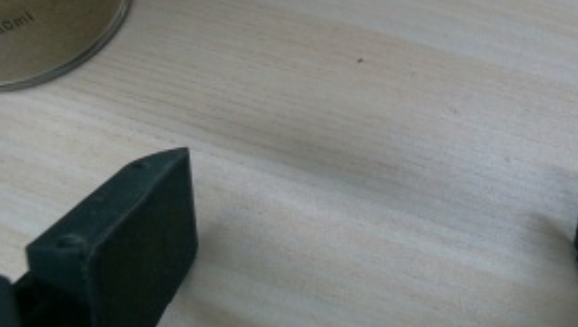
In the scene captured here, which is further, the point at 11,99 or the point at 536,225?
the point at 11,99

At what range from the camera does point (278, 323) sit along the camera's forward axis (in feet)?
0.32

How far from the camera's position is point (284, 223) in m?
0.10

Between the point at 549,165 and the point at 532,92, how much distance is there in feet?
0.07

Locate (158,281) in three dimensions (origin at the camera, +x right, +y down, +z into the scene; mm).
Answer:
(-20, 18, 77)

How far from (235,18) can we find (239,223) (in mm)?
62

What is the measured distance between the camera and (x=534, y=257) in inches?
3.76

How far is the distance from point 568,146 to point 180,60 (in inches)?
4.05

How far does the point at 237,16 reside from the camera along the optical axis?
0.13 metres

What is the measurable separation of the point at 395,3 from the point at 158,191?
91 millimetres

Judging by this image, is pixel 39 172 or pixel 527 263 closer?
pixel 527 263

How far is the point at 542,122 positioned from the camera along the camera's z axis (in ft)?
0.36

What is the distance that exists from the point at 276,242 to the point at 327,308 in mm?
18

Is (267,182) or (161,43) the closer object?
(267,182)

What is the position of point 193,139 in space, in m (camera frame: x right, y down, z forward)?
(-0.023, -0.006, 0.117)

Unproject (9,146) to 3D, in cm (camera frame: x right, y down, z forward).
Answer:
(-6.8, -0.4, 12.2)

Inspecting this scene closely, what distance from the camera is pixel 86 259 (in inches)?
2.33

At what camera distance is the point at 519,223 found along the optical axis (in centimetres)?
9.9

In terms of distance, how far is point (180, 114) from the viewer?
121 millimetres

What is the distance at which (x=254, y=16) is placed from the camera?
0.13 metres
